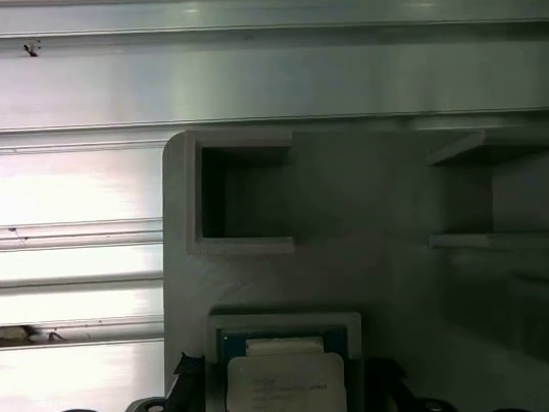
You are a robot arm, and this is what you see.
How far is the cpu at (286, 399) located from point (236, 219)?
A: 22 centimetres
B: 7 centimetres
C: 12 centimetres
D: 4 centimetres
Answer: B
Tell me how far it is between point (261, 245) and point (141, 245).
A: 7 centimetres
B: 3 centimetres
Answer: A
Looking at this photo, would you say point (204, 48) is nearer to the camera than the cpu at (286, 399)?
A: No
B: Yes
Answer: A
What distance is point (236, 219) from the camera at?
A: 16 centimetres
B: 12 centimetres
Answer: A
